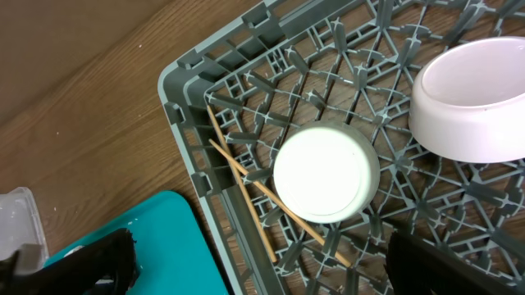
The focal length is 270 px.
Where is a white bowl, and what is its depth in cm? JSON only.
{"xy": [467, 103], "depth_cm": 20.7}
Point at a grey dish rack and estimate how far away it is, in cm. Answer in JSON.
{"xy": [314, 60], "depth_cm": 35.8}
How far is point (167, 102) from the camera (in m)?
0.331
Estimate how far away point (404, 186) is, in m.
0.311
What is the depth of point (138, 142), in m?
0.479
